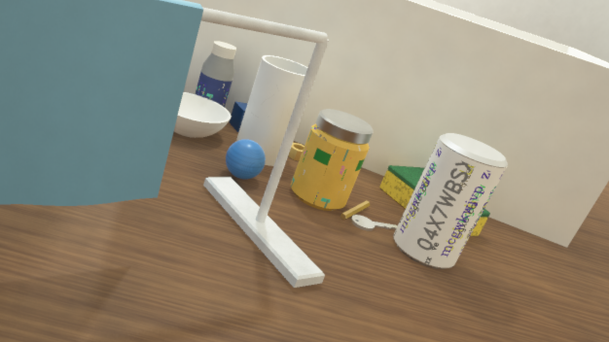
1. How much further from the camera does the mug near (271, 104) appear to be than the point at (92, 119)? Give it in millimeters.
278 millimeters
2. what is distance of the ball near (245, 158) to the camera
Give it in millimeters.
556 millimeters
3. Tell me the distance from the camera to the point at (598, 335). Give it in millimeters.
536 millimeters
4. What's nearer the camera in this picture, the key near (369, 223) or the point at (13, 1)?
the point at (13, 1)
